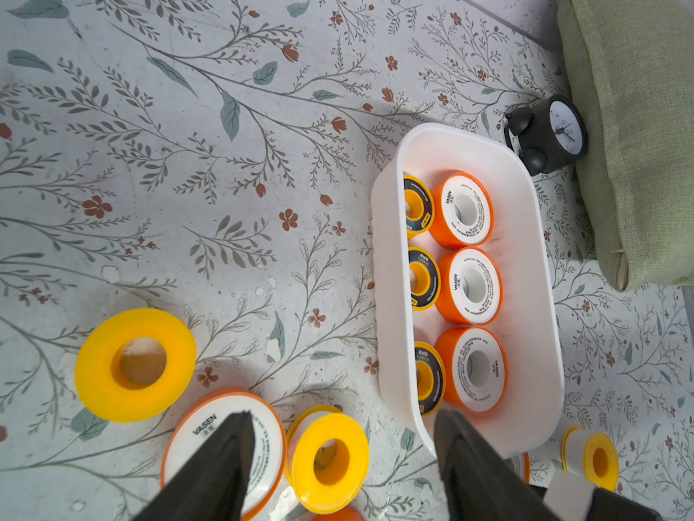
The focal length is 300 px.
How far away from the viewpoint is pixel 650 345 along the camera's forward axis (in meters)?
0.47

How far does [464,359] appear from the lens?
0.27m

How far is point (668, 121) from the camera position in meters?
0.33

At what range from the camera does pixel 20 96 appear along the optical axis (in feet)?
0.63

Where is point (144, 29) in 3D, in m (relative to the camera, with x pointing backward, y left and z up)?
(-0.227, 0.151, 0.162)

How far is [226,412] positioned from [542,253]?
29.2cm

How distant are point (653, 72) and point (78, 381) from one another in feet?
1.93

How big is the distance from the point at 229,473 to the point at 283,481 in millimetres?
184

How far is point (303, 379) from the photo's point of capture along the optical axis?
0.24m

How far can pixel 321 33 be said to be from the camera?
290 mm

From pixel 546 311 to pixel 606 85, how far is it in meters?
0.30

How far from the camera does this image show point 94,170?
20.2 cm

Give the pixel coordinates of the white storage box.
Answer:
(390, 293)

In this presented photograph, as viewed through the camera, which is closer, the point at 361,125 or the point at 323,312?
the point at 323,312

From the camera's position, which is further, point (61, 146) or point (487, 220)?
point (487, 220)

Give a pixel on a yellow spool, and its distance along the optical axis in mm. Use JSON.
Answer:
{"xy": [329, 461], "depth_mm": 235}

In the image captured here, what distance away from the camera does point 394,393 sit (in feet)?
0.74

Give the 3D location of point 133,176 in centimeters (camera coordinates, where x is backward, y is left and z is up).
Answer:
(-21.0, 14.6, 5.4)

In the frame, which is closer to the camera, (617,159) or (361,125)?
(361,125)
